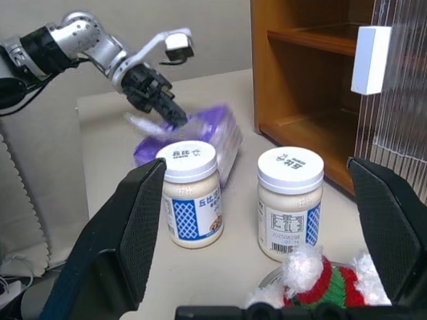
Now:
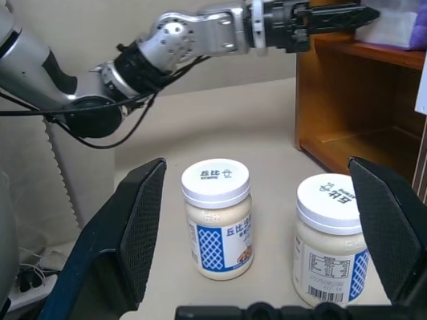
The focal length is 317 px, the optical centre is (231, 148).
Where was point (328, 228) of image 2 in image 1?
[285, 190]
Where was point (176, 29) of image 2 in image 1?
moved
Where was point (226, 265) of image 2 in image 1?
[200, 234]
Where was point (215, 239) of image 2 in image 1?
[189, 210]
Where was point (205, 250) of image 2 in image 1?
[181, 221]
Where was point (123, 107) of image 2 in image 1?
moved
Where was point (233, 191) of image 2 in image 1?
[203, 166]
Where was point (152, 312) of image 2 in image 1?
hidden
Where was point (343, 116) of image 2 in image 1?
[296, 101]
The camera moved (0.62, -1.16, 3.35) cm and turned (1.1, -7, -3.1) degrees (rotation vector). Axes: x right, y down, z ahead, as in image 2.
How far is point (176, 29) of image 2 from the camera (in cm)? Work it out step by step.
Same point in image 1: it moved, so can't triangulate
Depth: about 33.8 cm
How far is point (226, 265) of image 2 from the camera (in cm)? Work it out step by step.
Same point in image 1: (200, 234)
Lens distortion: small
Corrected for the turn = (200, 234) rotated by (-1.1, 7, 3.1) degrees = (234, 239)
Shift in y = 239 - 265 = -26 px
Pixels from centre = 239 - 148 = 91 px
Depth = (focal length * move down - pixels from centre * move ahead) / shift = (317 * (-1.16) - 91 * 3.35) / (-26) = (-367.72 - 304.85) / (-26) = -672.57 / (-26) = 25.9 cm
